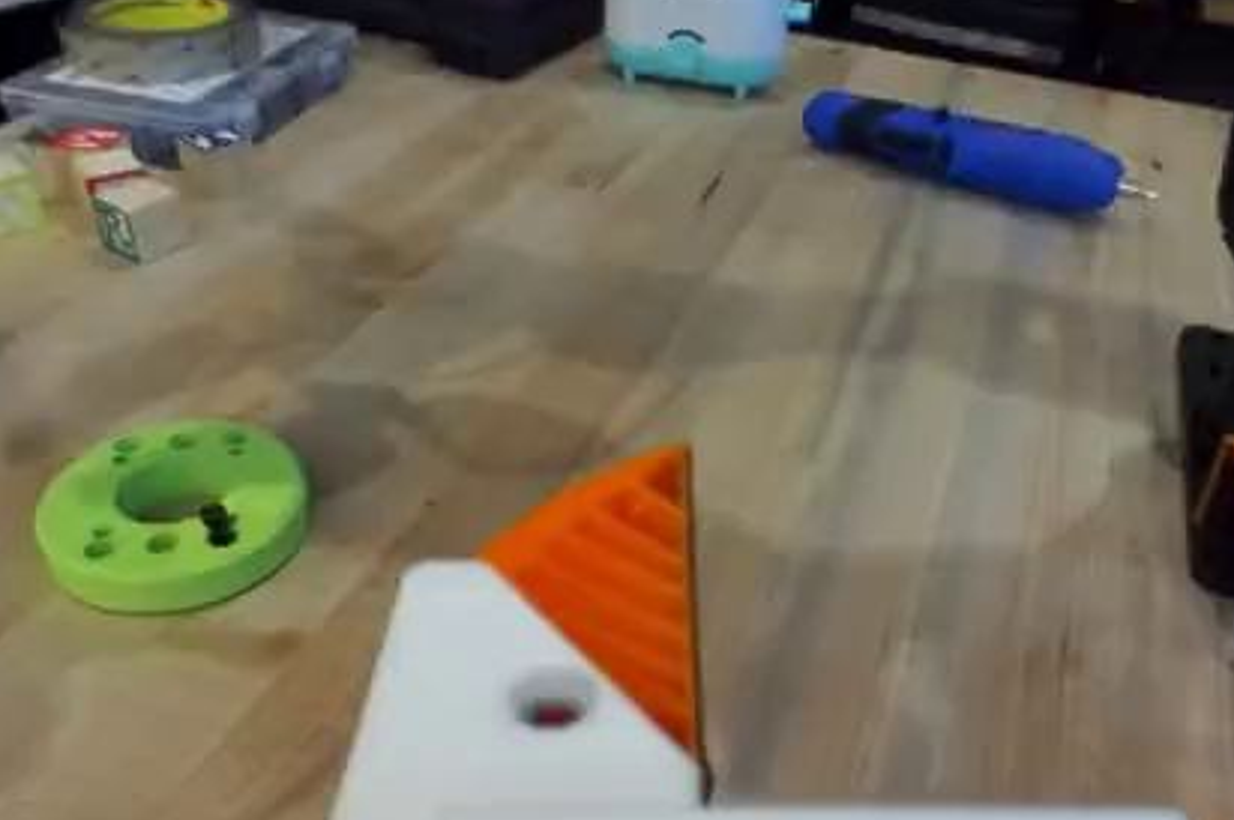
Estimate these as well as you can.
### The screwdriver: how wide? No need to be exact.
4 centimeters

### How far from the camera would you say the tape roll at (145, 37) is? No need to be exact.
63 centimeters

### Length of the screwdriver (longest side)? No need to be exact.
23 centimeters

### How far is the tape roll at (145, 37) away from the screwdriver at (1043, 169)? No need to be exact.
54 centimeters

